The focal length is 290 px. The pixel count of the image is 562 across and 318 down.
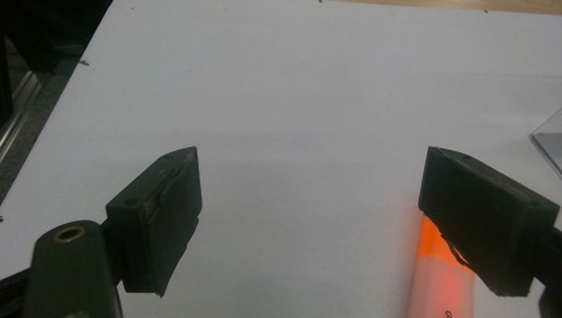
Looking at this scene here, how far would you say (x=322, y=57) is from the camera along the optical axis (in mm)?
249

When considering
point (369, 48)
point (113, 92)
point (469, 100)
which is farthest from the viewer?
point (369, 48)

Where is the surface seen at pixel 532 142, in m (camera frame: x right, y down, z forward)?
(0.187, -0.012, 0.212)

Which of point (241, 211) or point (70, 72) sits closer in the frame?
point (241, 211)

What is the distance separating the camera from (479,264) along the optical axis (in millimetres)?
78

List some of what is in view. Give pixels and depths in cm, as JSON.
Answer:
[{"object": "orange highlighter", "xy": [438, 278], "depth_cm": 12.9}]

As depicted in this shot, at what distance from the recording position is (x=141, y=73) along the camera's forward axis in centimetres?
21.3

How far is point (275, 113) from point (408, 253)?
121mm

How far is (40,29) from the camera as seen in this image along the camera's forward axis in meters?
1.017

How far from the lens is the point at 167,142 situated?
0.178 metres

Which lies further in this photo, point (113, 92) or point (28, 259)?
point (113, 92)

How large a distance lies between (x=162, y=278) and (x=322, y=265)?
0.301 feet

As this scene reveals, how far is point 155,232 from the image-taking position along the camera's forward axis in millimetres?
67

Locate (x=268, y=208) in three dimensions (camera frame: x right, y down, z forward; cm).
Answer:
(-0.7, 2.7, 15.9)

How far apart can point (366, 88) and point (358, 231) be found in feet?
0.408

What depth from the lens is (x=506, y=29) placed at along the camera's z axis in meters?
0.318

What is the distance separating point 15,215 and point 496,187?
0.657ft

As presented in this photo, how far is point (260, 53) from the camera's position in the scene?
9.55 inches
